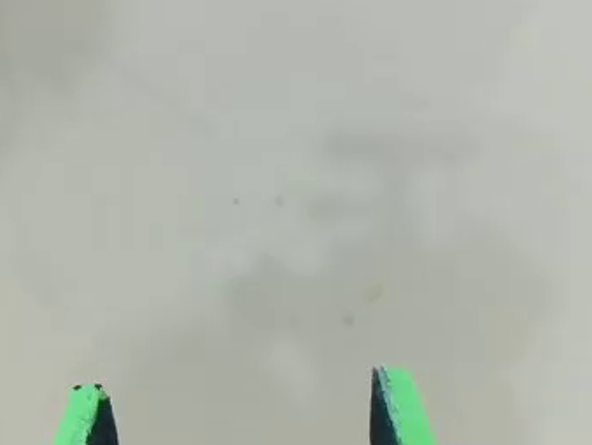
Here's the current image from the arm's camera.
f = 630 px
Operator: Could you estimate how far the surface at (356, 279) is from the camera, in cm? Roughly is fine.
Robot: Roughly 38cm.
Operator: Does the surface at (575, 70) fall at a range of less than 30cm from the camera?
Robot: No.
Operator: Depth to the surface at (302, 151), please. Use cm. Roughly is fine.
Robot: Roughly 37cm.
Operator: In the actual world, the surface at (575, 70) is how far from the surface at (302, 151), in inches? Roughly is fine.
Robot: Roughly 7in.
